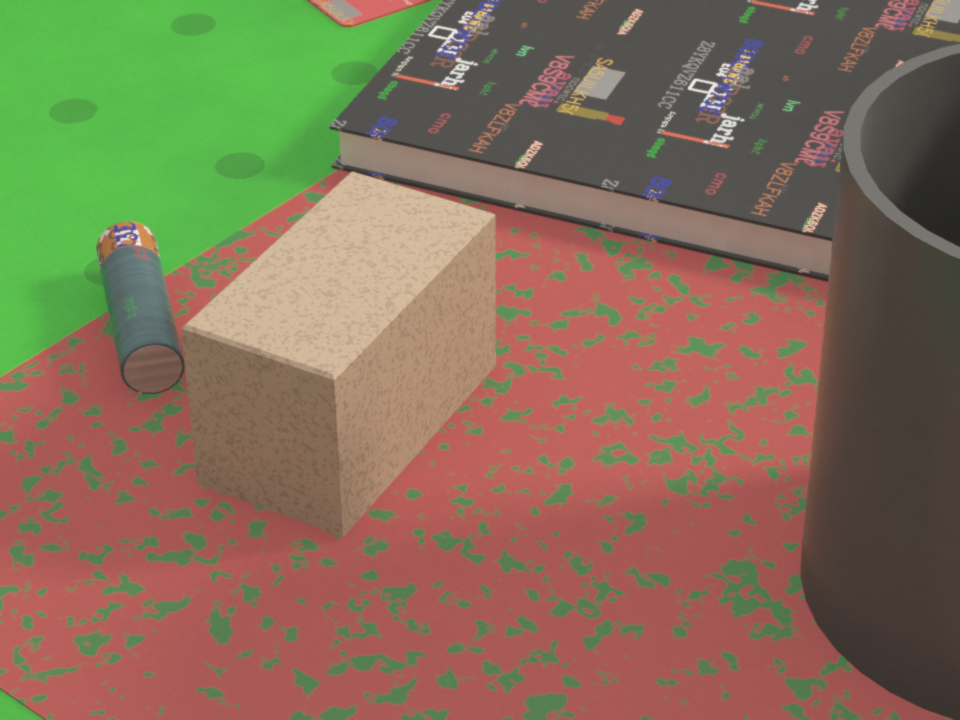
1. Which one is deeper in the image, point column 817, row 623 or point column 453, row 91?
Probably point column 453, row 91.
2. How far off is the battery at pixel column 139, row 308 from whoever took this picture?
About 21.0 inches from the camera.
3. Let me know the depth of the box at pixel column 342, row 351.
About 18.6 inches from the camera.
4. So how far is the box at pixel column 342, row 351 from point column 575, row 567?
Around 2.6 inches.
5. Does point column 292, row 203 sit beyond the 30 inches mark from the camera? (yes/no)
No
6. Between point column 18, row 69 and point column 575, row 567, what's closest to the camera?
The closer one is point column 575, row 567.
